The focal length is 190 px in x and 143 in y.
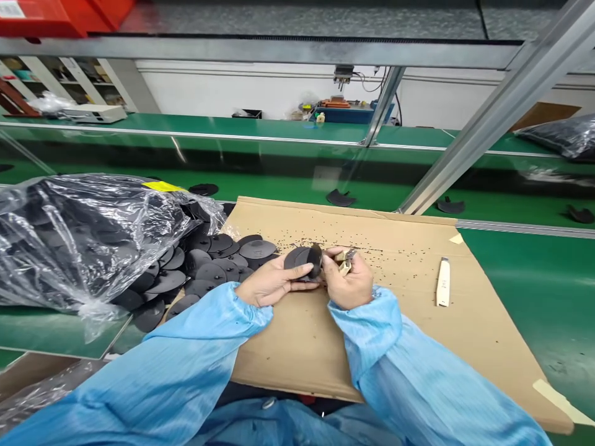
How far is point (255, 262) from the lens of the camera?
391 mm

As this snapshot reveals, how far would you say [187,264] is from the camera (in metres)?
0.360

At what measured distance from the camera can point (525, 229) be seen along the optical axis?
1.515 ft

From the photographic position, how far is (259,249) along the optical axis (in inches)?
15.86

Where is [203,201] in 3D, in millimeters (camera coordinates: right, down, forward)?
(-215, -66, 436)

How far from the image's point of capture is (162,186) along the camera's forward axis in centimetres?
41.7

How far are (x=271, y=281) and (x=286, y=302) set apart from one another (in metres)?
0.089

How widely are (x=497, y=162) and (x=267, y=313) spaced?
9.283 feet

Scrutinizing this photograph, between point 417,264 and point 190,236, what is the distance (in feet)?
1.576

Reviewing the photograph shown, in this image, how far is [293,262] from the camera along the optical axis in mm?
335

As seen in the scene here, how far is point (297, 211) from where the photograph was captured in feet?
1.640

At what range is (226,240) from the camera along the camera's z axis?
40.6 centimetres

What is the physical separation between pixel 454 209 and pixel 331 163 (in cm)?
114.1

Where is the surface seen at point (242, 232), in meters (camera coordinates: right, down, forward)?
(-0.130, 0.028, 0.448)

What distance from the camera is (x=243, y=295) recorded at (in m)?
0.271

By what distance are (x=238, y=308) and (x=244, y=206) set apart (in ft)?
1.070

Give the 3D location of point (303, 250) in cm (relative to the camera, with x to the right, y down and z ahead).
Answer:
(1.0, 6.5, 34.6)
